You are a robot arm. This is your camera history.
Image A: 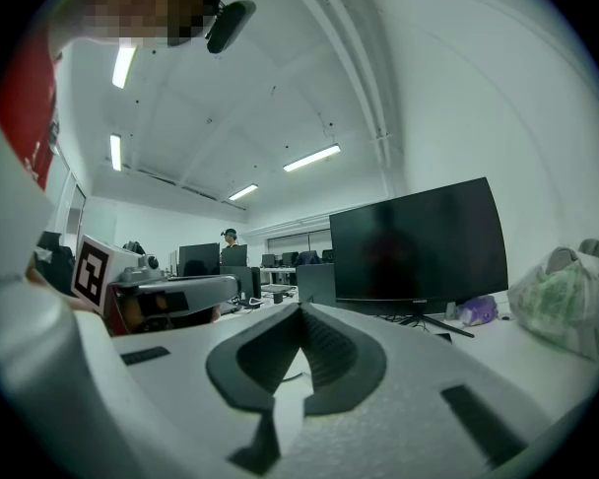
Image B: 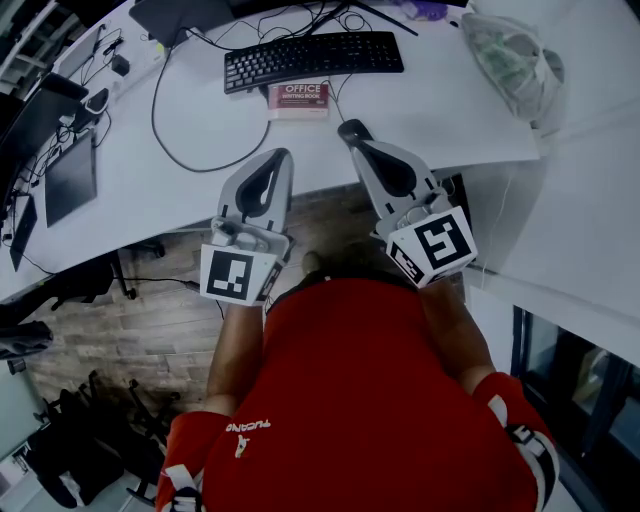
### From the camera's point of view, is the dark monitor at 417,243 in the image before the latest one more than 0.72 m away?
No

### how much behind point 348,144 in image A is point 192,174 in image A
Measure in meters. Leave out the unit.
0.72

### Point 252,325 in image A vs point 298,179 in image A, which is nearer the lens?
point 252,325 in image A

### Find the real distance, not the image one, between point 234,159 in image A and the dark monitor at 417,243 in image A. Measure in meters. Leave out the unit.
3.89

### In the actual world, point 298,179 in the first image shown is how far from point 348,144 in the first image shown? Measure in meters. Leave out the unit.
1.76

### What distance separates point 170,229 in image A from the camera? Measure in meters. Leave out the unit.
3.52

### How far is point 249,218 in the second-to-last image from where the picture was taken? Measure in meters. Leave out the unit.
5.77

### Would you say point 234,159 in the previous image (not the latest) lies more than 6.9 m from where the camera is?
No

